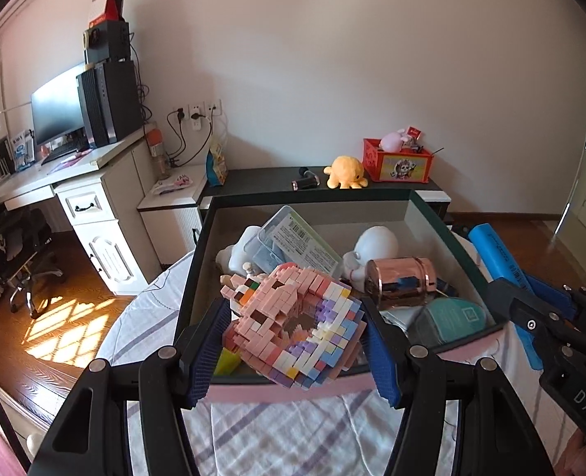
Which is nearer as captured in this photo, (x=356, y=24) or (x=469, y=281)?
(x=469, y=281)

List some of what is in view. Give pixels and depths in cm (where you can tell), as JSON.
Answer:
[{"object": "brick donut", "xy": [296, 328], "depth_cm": 9.6}, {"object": "clear case", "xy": [292, 239]}, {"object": "teal pouch", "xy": [452, 316], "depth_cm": 18.4}, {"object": "copper jar", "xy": [399, 281], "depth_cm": 18.6}, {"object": "box", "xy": [452, 237], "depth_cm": 24.4}, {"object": "striped table", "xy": [279, 447], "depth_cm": 13.9}]

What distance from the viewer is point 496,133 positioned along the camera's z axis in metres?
1.185

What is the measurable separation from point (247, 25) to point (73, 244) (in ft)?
6.117

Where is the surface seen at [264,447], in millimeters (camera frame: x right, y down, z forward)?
(-20, 154, 138)

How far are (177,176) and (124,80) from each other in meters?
0.551

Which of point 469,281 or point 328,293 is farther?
point 469,281

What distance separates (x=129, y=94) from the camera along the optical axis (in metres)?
0.836

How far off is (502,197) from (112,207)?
246.9cm

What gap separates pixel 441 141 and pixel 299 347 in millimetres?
1567

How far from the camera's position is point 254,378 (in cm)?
14.0

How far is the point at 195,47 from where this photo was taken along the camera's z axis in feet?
2.863

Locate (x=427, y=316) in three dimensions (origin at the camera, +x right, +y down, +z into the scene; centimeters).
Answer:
(11.6, 6.8, 19.1)

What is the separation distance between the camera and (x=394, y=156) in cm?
108.0

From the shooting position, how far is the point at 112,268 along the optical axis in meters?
0.963

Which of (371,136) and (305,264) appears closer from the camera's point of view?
(305,264)

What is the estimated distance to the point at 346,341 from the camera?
0.293 feet

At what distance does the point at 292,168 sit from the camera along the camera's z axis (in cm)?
126.6
